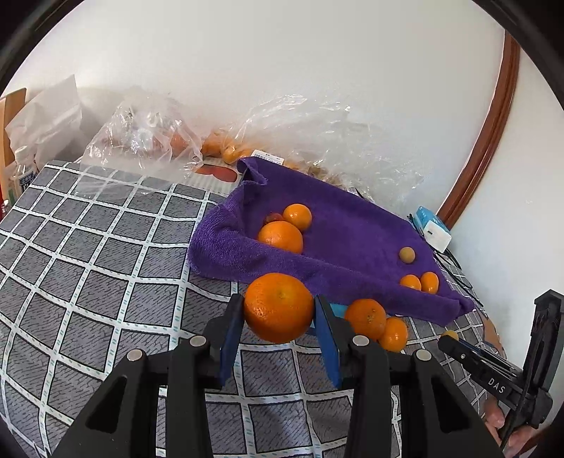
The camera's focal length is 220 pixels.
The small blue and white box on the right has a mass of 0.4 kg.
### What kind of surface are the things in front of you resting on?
They are resting on a surface covered with a dark grey cloth that has a light grid pattern.

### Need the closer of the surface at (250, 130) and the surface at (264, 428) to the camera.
surface at (264, 428)

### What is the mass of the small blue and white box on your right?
The small blue and white box has a mass of 0.4 kg.

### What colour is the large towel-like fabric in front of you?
The large towel-like fabric is purple.

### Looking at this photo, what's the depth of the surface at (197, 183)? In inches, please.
10.8

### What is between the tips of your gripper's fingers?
A round orange fruit is between my fingertips.

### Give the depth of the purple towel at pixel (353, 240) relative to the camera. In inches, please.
11.7

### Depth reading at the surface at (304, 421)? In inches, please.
4.0

